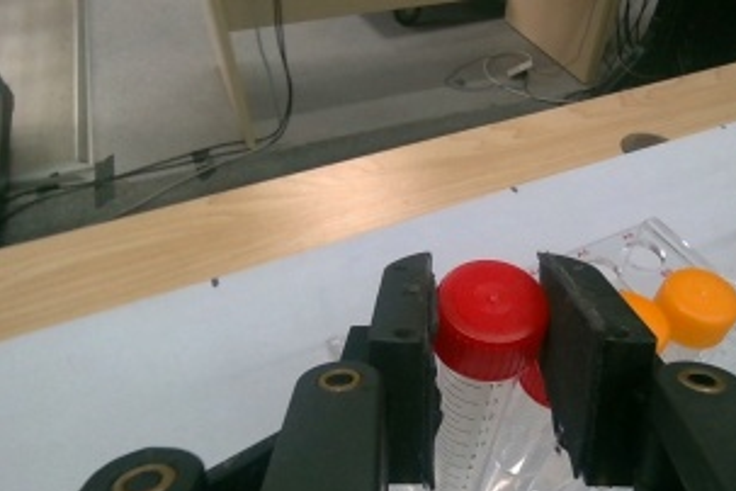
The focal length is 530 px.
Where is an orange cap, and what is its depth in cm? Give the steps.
Pixel: (698, 297)
Endpoints: (680, 340), (713, 275)
Size in pixels = sqrt((713 - 680)^2 + (340 - 275)^2) = 73 px
True size: about 2.0 cm
Distance = focal length * true size / size in pixels = 530 * 2.0 / 73 = 14.5 cm
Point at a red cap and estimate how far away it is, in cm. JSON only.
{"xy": [491, 334], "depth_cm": 9.8}
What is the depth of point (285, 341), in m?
0.273
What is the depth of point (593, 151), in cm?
43.1
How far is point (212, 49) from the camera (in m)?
1.986
